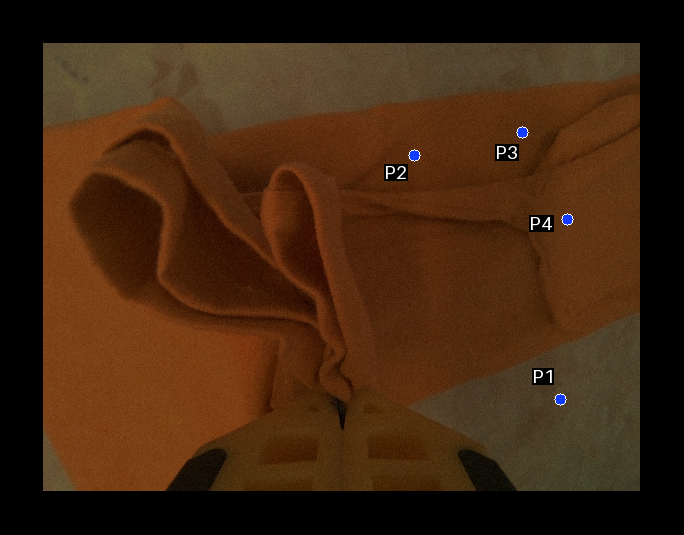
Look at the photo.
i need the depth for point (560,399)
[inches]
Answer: approx. 11.8 inches
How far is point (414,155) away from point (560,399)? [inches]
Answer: approx. 9.6 inches
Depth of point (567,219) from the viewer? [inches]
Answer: approx. 9.0 inches
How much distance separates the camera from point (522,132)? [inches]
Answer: approx. 8.6 inches
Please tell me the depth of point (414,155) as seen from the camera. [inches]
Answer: approx. 7.6 inches
